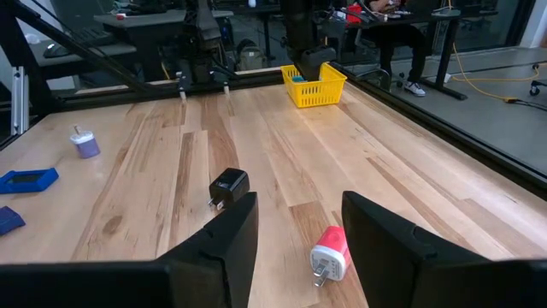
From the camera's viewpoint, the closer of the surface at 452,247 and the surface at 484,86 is the surface at 452,247.
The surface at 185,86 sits 28.0 in from the camera.
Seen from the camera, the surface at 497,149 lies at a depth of 14.8 in.
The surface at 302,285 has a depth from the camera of 9.2 in.
